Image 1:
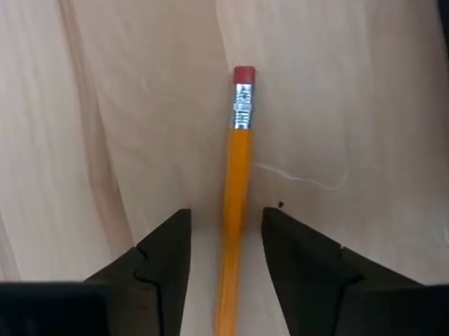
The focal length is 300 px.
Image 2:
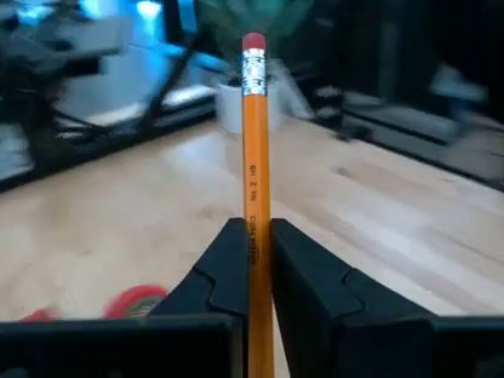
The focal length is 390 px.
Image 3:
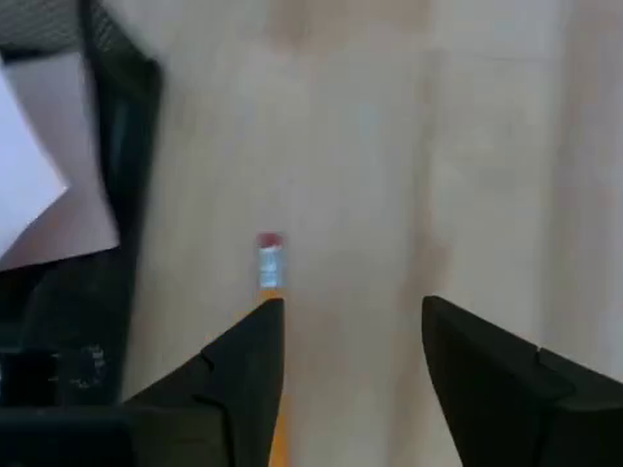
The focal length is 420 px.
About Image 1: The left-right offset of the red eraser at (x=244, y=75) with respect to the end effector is four millimetres to the right.
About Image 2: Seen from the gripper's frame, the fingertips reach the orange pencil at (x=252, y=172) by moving two millimetres to the left, seventeen millimetres up and three millimetres forward.
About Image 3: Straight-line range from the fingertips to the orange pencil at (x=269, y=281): forty-nine millimetres.
